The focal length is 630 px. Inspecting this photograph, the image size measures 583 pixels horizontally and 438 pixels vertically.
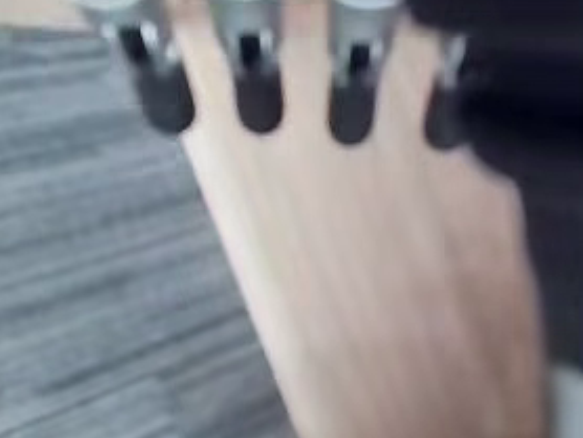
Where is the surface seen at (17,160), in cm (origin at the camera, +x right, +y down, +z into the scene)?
(-24.8, -5.2, 60.3)

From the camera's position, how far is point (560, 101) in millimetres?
47

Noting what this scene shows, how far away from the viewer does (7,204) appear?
591 millimetres

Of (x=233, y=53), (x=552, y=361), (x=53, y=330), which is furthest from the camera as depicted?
(x=53, y=330)

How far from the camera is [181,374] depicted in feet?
2.055

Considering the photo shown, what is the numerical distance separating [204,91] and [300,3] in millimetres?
140

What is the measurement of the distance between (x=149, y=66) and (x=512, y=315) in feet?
2.293

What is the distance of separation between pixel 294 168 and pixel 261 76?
1.645 ft

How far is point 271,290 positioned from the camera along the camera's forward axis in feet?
2.060

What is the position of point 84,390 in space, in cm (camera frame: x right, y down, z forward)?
(-19.0, 15.8, 58.3)

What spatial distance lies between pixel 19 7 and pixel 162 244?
23.5 cm

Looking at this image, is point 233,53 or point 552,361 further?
point 233,53

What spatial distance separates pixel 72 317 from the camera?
593 mm

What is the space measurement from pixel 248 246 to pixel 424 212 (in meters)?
0.220

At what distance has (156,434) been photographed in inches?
23.70

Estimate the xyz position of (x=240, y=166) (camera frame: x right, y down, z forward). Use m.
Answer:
(-0.050, -0.051, 0.638)

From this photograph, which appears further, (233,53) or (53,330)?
(53,330)

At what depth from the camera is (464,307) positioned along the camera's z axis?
726 millimetres

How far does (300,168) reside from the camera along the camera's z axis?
0.668 metres

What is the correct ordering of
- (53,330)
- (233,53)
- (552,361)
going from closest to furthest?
1. (552,361)
2. (233,53)
3. (53,330)

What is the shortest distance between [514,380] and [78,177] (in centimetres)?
53.7

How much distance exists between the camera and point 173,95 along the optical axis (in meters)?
0.158
